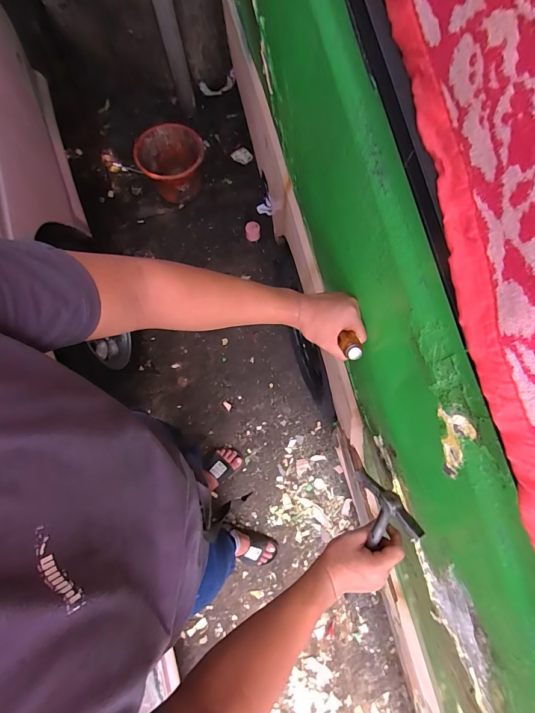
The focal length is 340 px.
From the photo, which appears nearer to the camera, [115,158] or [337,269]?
[337,269]

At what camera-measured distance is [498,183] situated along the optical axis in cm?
22.6

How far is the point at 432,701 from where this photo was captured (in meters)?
0.658

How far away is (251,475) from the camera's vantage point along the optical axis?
4.249 feet

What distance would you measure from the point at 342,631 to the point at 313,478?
521 millimetres

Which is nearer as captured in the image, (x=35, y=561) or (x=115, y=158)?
(x=35, y=561)

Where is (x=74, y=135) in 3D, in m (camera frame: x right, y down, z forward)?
(-0.793, -0.905, 1.448)

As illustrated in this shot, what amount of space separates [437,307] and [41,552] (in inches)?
14.08

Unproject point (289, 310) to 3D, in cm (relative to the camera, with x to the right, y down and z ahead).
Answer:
(3.0, -6.1, 46.7)

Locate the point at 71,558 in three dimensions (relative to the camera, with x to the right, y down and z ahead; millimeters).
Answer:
(-126, 131, 220)

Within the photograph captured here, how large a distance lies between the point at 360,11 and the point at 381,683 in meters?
1.675

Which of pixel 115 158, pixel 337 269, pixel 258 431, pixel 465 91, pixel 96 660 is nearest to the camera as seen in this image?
pixel 96 660

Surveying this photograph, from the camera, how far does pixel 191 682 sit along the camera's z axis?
356 mm

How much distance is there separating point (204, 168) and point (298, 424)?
1.155 m

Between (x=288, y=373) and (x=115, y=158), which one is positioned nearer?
(x=288, y=373)

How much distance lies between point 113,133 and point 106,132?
0.029 m

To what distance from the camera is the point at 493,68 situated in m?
0.213

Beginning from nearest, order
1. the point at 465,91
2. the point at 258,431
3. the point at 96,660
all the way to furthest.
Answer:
the point at 96,660
the point at 465,91
the point at 258,431

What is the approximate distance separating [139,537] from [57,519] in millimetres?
94

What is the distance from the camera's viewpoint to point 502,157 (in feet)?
0.724

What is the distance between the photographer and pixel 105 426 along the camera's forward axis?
29.3cm

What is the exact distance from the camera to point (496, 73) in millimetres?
213

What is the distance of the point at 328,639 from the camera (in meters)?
1.177
